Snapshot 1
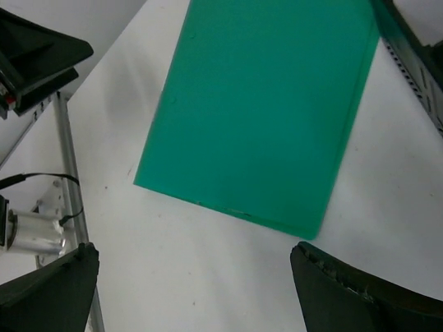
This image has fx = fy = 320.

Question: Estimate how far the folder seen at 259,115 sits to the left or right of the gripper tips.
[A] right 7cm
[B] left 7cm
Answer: A

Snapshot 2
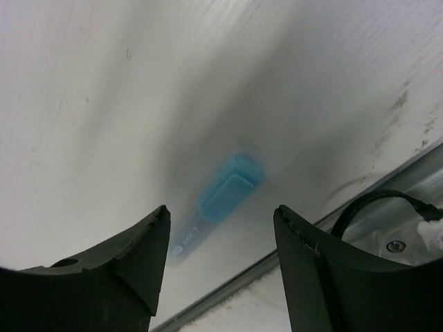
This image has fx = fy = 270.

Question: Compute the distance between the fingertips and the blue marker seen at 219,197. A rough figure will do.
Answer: 1cm

